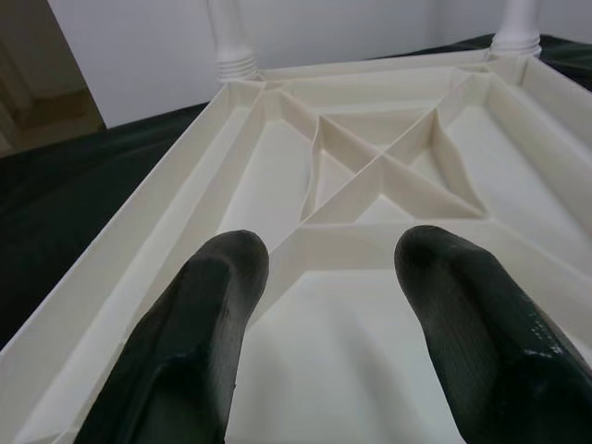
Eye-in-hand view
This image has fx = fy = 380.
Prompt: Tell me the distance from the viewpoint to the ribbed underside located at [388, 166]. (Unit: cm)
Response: Its depth is about 25.3 cm.

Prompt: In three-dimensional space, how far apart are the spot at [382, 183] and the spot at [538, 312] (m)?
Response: Roughly 0.198 m.

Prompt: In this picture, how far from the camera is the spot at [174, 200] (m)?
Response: The depth is 0.260 m.

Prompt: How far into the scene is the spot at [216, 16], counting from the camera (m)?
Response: Somewhere near 0.419 m.

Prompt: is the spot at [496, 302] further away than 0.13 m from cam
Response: No

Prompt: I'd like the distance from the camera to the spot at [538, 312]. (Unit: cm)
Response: 6.3 cm from the camera.

